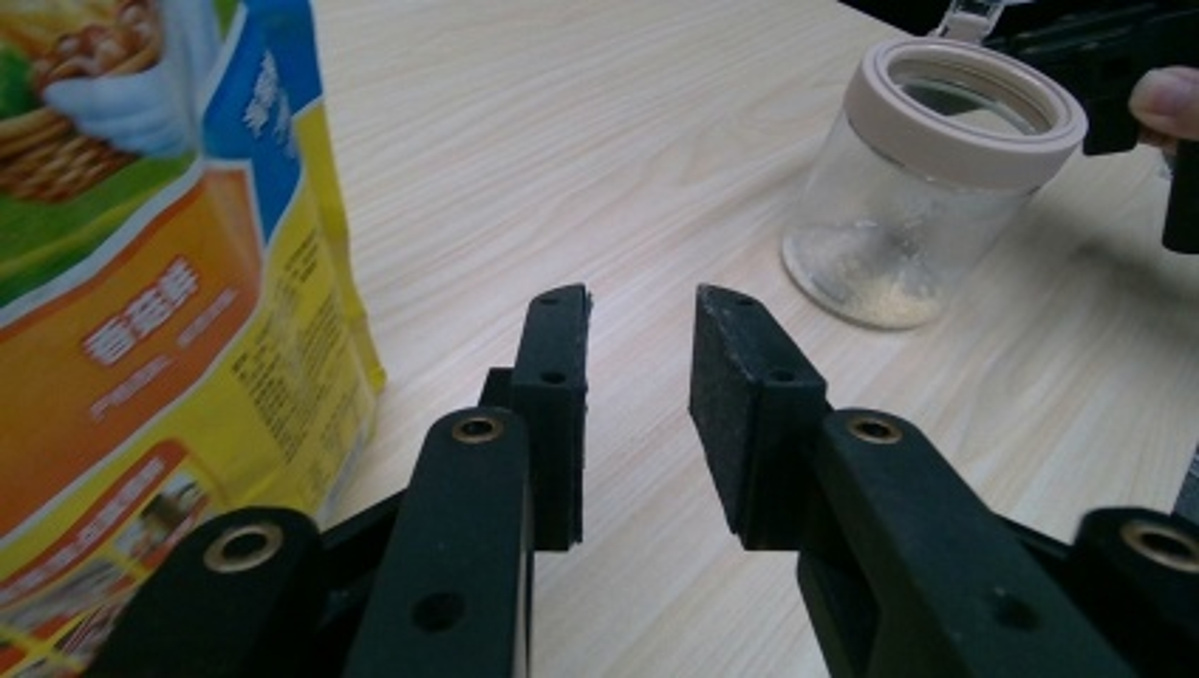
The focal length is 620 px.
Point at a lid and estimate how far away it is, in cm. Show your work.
Location: (971, 148)
Edges: (854, 78), (1074, 151)
Apparent size = sqrt((1074 - 854)^2 + (151 - 78)^2) = 232 px
Real size ≈ 7.6 cm
Depth = focal length * real size / apparent size = 620 * 7.6 / 232 = 20.3 cm
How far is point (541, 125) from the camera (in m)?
0.34
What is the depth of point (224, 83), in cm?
10.3
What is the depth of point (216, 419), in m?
0.11
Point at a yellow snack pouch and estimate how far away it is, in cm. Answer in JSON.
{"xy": [193, 374], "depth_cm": 10.4}
